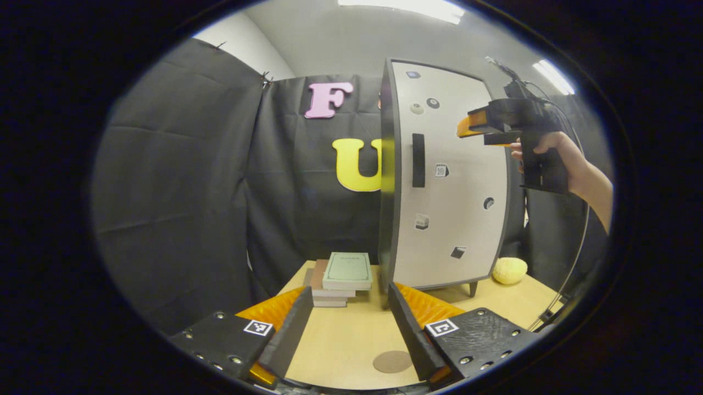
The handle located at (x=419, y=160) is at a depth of 0.397 meters.
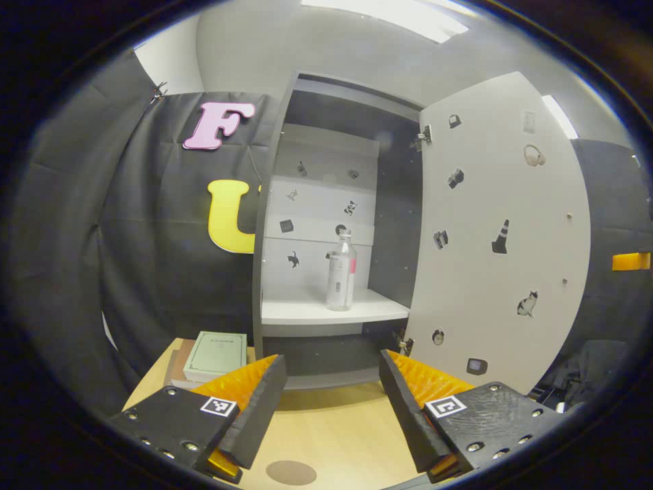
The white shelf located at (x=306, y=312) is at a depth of 0.466 meters.
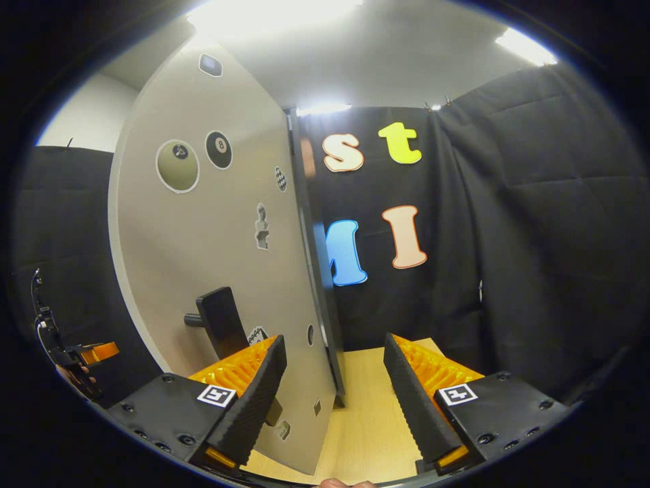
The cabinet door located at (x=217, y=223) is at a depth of 0.191 meters.
